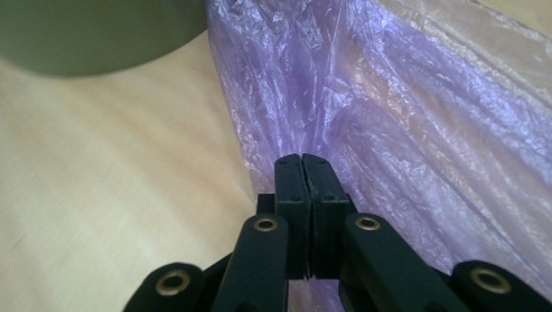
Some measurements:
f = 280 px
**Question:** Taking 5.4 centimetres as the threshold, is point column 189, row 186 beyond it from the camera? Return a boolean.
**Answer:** true

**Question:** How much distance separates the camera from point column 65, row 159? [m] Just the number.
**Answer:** 0.124

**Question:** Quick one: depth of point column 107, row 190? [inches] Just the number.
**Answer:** 4.6

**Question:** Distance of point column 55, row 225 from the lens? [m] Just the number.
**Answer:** 0.112

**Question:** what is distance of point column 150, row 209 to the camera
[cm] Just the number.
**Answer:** 11.4

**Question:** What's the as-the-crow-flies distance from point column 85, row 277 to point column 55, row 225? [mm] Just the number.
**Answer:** 26

